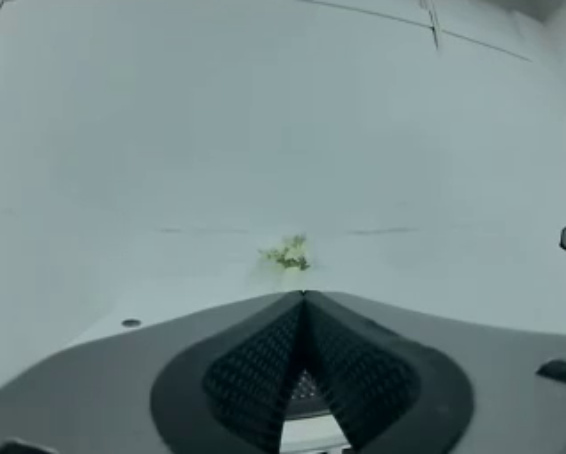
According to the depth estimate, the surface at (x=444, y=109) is 1128 mm from the camera.
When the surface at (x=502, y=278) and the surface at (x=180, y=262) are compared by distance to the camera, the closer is the surface at (x=180, y=262).
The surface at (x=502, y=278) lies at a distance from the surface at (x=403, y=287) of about 636 mm.
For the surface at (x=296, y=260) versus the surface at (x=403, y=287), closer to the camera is the surface at (x=296, y=260).
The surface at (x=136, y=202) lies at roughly 973 mm from the camera.
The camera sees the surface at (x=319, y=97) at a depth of 1045 mm.
